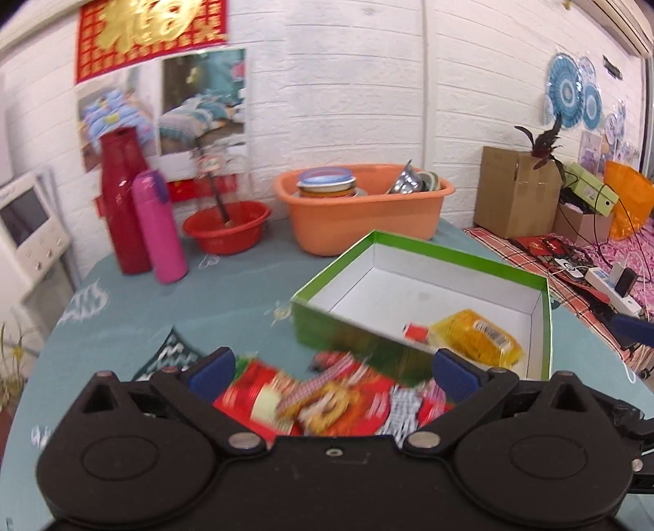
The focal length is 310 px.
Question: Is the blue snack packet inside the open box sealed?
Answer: The packet inside the open box is yellow, not blue.

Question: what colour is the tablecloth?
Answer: Blue-green

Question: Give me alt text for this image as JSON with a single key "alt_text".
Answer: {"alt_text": "Wrist camera view of a dark gripper over a cluttered table with snack packets, an open box, plastic basins and two bottles against a white brick wall"}

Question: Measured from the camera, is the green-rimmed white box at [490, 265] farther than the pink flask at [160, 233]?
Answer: no

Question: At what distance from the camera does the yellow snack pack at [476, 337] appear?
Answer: 29.0 cm

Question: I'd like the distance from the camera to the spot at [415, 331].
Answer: 29.6 cm

